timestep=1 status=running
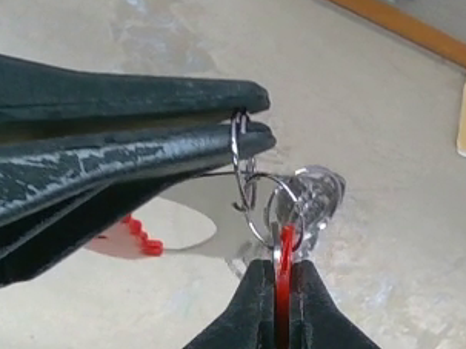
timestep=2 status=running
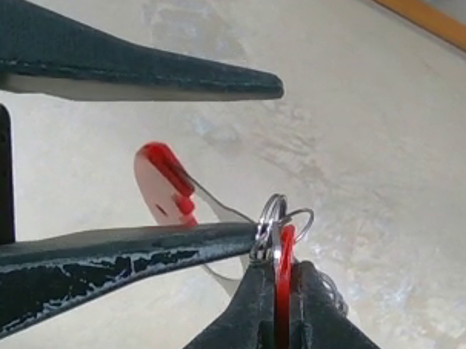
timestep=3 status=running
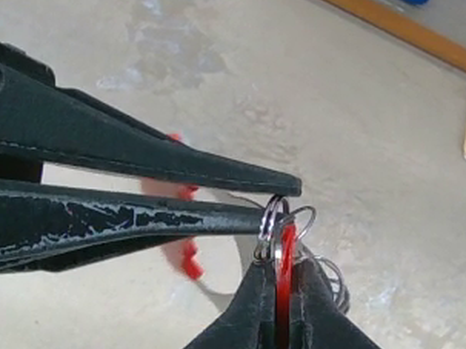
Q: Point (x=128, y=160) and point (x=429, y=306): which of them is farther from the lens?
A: Point (x=429, y=306)
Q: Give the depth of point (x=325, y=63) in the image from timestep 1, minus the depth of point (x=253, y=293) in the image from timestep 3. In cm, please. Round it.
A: 45 cm
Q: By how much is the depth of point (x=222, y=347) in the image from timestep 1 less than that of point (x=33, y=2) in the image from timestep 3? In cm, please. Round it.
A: 47 cm
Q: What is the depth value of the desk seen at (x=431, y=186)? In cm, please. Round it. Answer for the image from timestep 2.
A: 53 cm
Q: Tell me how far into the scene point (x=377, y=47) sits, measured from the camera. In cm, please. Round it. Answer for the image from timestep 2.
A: 56 cm
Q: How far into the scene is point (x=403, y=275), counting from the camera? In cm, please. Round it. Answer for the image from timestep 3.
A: 52 cm
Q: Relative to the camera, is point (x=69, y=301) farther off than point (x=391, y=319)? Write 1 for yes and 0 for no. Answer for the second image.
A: 0
